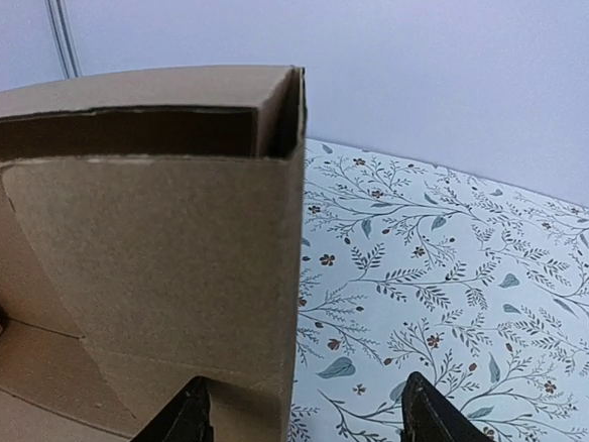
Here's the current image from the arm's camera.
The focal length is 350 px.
What's the camera depth reading for the point at (373, 243), in inches? Number only.
15.3
How do the point at (78, 345) and the point at (190, 213) compare, which is closer to the camera?
point at (190, 213)
Tell me how far it is between the point at (234, 410) and the point at (373, 243). (Unit: inches) Number only.
12.1
